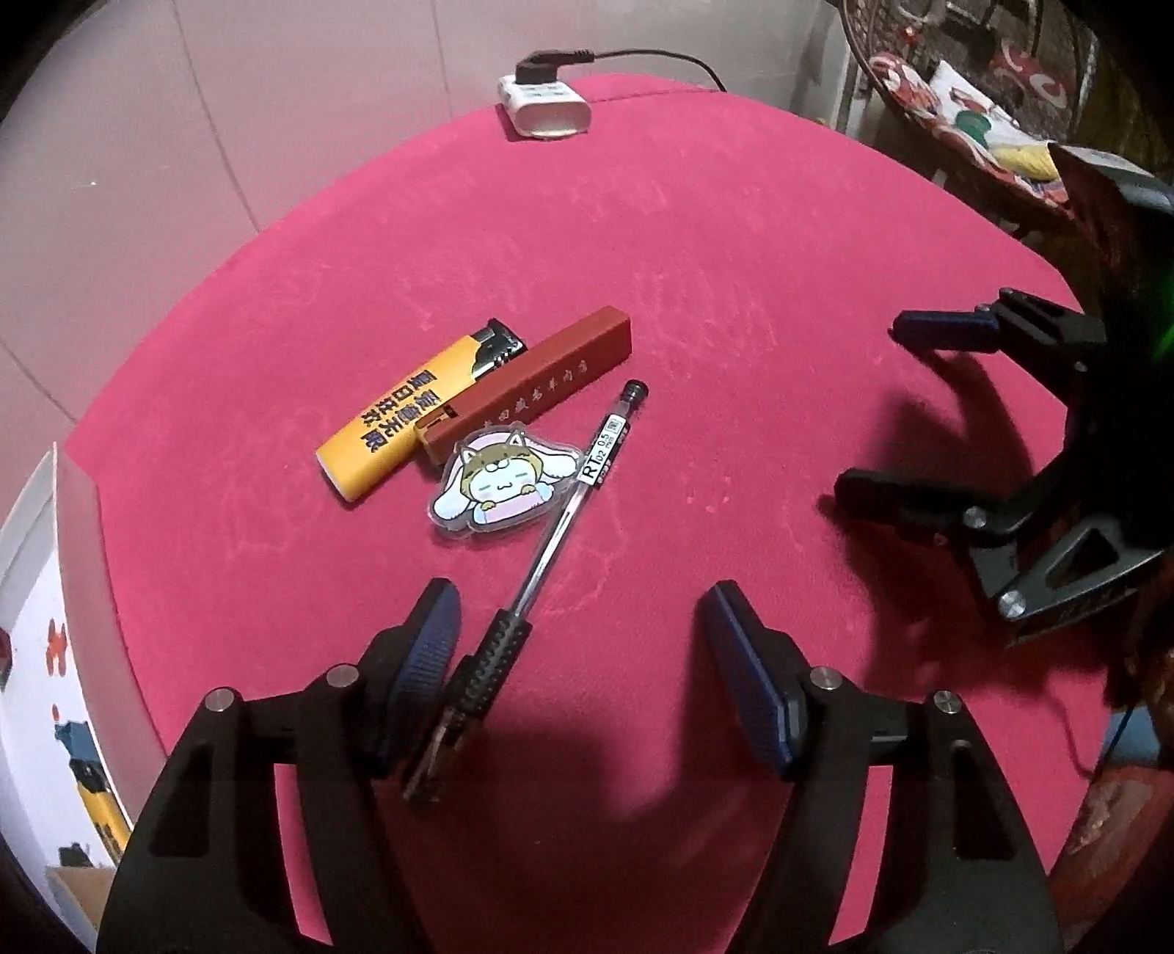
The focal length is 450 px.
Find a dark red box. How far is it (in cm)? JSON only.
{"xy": [541, 384], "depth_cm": 13.7}
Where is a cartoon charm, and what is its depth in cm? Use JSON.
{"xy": [493, 480], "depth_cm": 12.1}
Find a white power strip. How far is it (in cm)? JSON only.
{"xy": [548, 111], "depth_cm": 24.1}
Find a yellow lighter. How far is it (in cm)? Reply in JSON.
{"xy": [412, 417], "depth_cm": 13.3}
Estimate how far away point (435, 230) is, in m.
0.201
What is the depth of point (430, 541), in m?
0.129
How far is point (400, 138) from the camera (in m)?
0.268
